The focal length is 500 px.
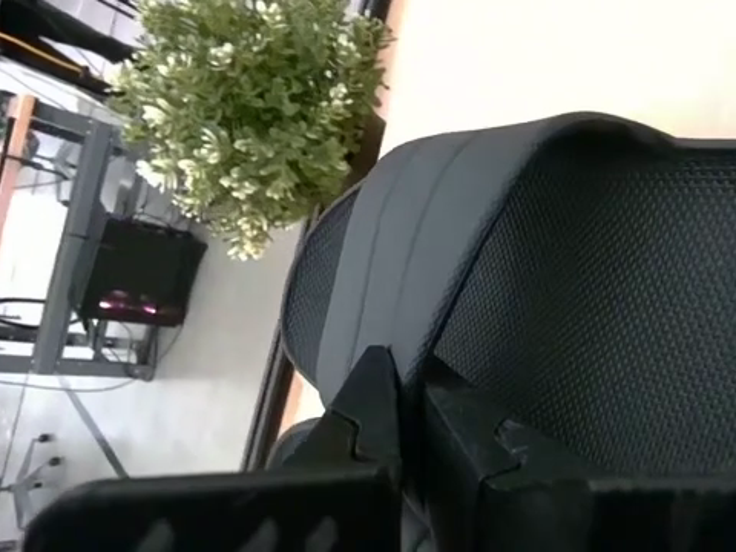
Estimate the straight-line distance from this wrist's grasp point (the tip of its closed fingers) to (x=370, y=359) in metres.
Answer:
0.015

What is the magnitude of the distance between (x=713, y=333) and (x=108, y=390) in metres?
3.419

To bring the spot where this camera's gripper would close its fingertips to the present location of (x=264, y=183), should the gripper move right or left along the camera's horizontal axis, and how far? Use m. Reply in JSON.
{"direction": "left", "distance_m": 0.067}

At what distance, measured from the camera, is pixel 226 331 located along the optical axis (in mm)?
2203

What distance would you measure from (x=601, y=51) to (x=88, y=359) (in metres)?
2.755

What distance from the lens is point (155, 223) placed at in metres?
2.408

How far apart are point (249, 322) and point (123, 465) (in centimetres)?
132.2

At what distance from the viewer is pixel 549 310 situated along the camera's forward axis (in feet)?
0.462

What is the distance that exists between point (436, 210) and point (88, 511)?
82 mm

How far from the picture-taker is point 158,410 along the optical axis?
2.508 m

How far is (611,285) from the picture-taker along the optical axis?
135 millimetres

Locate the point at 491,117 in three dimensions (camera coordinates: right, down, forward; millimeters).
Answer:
(89, -115, 362)

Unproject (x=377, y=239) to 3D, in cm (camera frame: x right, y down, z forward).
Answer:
(0.2, -0.9, 12.1)

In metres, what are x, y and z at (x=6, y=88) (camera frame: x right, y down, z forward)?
(-1.767, -0.919, 2.381)

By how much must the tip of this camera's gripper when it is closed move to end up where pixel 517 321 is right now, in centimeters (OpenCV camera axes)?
(3.5, -0.7, 3.4)

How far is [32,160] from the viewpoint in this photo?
7.067ft

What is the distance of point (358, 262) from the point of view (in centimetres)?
12.7

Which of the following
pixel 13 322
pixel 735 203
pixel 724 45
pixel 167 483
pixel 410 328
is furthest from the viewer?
pixel 13 322

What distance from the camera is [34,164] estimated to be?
85.04 inches

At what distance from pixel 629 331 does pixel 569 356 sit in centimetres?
1.7

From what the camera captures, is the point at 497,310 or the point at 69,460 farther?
the point at 69,460

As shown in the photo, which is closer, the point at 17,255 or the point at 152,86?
the point at 152,86

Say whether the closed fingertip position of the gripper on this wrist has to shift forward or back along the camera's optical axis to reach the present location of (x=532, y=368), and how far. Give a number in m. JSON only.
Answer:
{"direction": "forward", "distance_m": 0.032}

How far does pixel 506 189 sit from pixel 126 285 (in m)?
2.475

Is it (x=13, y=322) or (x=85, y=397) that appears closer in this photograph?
(x=13, y=322)

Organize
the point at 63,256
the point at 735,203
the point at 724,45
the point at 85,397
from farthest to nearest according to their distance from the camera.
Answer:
the point at 85,397, the point at 63,256, the point at 724,45, the point at 735,203

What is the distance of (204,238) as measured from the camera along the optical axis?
248.6 centimetres
